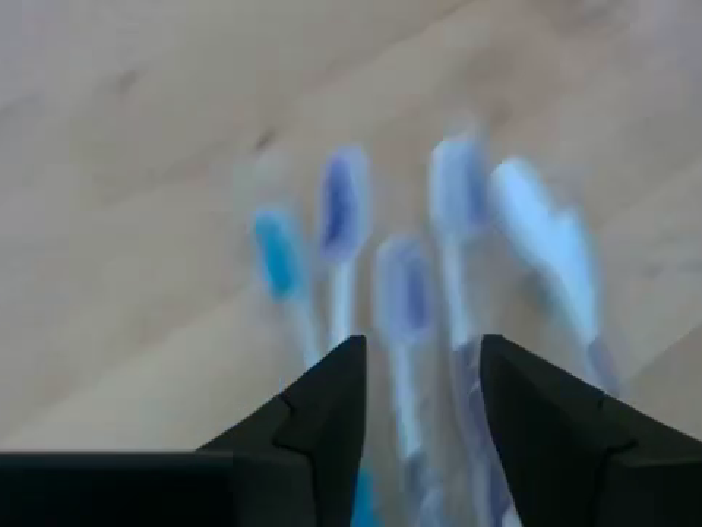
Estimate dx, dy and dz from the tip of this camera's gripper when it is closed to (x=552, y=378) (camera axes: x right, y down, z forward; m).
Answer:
(0.018, 0.000, -0.030)

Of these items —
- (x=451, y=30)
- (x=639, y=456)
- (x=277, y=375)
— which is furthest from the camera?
(x=451, y=30)

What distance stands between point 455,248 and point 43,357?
120 millimetres

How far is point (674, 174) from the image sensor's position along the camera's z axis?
16.1cm

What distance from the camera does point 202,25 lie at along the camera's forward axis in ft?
0.49

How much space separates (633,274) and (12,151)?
196 millimetres

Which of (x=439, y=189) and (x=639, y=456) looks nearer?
(x=639, y=456)

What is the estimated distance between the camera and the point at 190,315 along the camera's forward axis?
0.447ft

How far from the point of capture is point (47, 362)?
0.13 metres

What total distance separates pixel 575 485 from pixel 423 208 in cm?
9.6

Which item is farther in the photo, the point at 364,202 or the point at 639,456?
the point at 364,202

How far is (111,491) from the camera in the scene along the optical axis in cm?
3.7

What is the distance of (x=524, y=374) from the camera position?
0.08 metres

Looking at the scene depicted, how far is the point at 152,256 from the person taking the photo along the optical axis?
138mm

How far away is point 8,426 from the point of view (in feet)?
0.41

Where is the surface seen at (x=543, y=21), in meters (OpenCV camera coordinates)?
(0.067, -0.084, 0.160)

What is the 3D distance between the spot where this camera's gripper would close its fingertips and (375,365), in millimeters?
33

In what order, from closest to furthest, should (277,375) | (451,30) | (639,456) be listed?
(639,456) → (277,375) → (451,30)

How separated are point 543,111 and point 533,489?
0.12 meters

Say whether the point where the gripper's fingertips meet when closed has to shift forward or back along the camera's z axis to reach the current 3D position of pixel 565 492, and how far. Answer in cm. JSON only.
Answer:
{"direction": "back", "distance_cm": 4.3}

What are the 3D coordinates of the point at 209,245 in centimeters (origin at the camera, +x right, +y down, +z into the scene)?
(-4.1, -0.5, 13.9)

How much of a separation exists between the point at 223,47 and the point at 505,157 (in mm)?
95

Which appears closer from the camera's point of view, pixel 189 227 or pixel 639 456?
pixel 639 456

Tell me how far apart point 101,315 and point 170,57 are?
0.08 metres

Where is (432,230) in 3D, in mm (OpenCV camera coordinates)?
(25, -10, 145)

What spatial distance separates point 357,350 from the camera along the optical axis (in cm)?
9.7

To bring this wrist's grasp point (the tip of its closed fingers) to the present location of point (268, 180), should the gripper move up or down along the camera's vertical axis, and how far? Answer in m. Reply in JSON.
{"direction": "up", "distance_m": 0.045}
